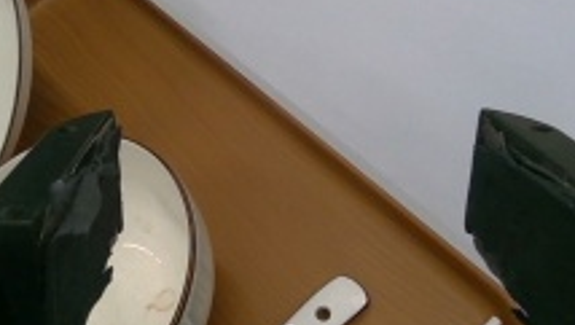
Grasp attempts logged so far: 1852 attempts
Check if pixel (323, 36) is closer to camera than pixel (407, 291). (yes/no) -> no
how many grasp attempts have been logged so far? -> 1852 grasp attempts have been logged so far.
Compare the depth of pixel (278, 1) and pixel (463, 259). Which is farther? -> Of pixel (278, 1) and pixel (463, 259), the one sitting further away is pixel (278, 1).
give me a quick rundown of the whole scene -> A brown wood-look surface runs diagonally across the view, with a plain pale area beyond its edge at upper right. A white bowl with a dark rim sits at lower left, with part of another pale, dark-rimmed dish at the upper left edge. A white handle with a hole in it pokes in at the bottom, and two dark, worn gripper jaws show at the left and right.
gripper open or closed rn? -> Open
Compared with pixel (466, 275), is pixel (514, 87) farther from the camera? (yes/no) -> yes
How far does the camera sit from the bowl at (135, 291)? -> The bowl at (135, 291) lies at roughly 26.5 centimeters from the camera.
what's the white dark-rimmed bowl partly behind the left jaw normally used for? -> Holding or serving food
